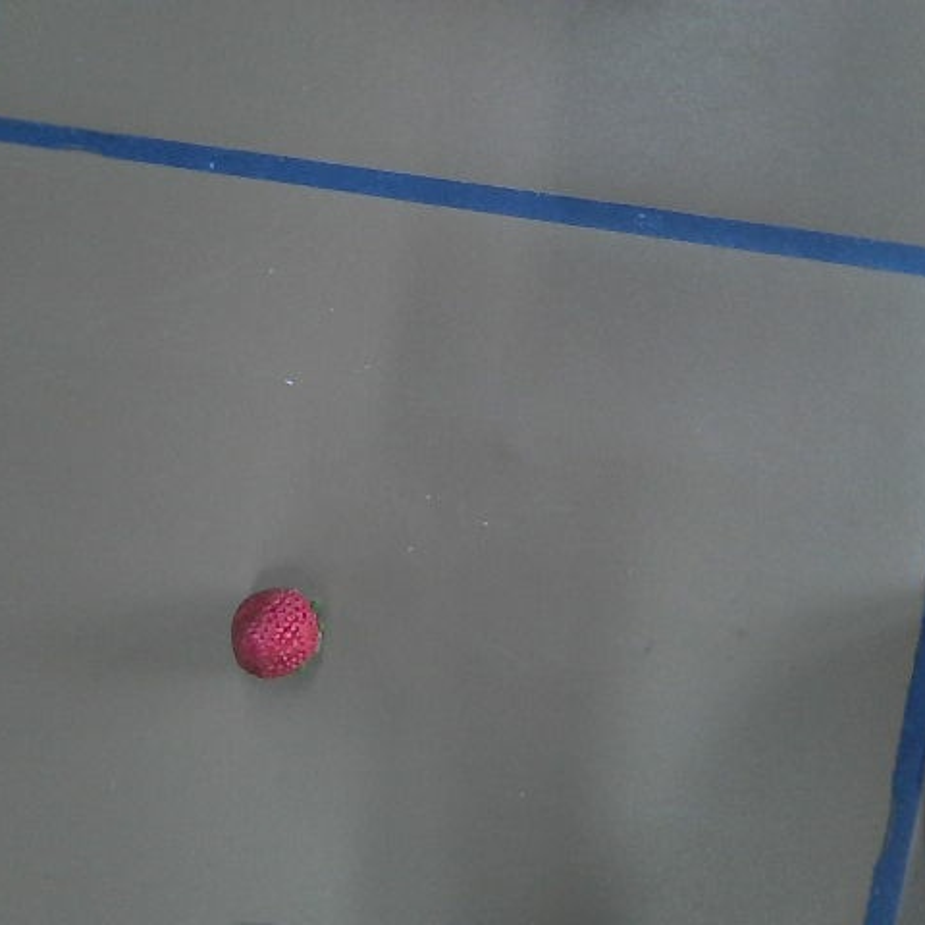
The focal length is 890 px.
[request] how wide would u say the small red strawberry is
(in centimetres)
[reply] 3.0
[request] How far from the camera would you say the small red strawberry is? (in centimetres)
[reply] 30.7
